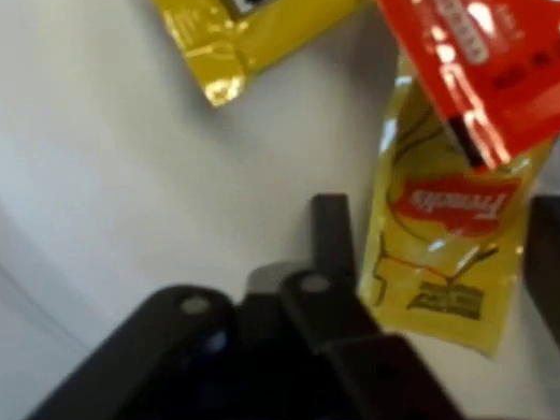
I want to know how far the point at (x=556, y=416) is from the point at (x=450, y=272). In centimetres, please. Tell me briefly.
Roughly 4.0 cm in a straight line.
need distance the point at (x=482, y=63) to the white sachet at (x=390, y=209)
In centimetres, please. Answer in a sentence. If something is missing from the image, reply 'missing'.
missing
In three-dimensional space, how far apart are the point at (x=296, y=49) and the yellow sachet at (x=447, y=249) in centimetres? Answer in a sentence. If something is missing from the image, reply 'missing'.
I'd say 5.4 cm.
